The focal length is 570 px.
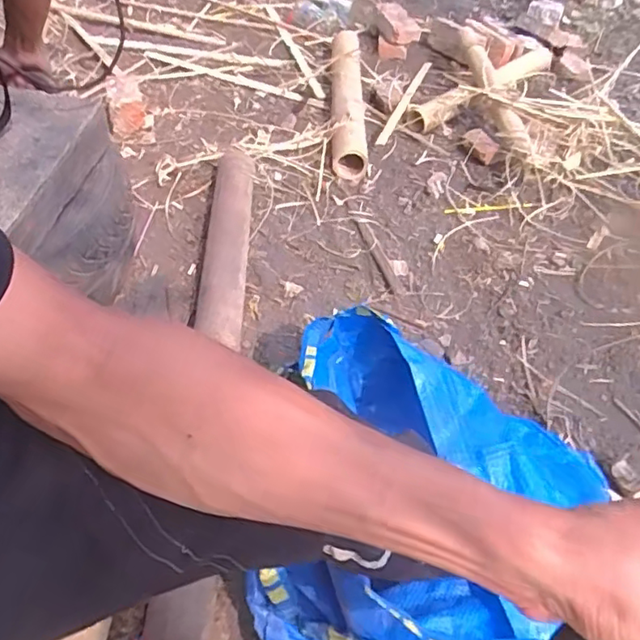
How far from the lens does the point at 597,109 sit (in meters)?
1.24

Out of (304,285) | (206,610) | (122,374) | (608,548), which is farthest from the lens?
(304,285)

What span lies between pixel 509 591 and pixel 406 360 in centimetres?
42.3

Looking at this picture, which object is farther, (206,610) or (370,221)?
(370,221)

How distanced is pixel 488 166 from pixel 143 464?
1.12 metres

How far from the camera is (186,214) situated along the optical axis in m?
1.08

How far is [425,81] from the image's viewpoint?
1446 mm

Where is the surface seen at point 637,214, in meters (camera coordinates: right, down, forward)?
(0.657, -0.222, 1.165)

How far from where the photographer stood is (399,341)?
72.7 cm

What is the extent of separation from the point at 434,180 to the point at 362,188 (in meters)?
0.16

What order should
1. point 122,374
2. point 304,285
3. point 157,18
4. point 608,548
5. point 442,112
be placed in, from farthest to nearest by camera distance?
point 157,18
point 442,112
point 304,285
point 122,374
point 608,548

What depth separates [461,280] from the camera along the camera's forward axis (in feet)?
3.40

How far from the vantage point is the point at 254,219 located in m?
1.07

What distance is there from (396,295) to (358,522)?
72.8 centimetres

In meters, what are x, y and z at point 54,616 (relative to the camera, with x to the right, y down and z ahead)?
(-0.167, 0.185, 0.380)

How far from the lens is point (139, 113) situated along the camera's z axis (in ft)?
3.78

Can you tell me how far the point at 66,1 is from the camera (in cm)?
144.7

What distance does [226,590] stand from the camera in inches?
28.02

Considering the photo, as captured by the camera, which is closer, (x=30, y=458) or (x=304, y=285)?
(x=30, y=458)

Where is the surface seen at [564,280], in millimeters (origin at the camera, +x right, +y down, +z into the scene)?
(454, -77, 1059)

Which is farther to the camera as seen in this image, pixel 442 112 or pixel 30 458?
pixel 442 112

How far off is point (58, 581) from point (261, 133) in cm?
100.7

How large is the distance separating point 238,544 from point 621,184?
114.2 centimetres
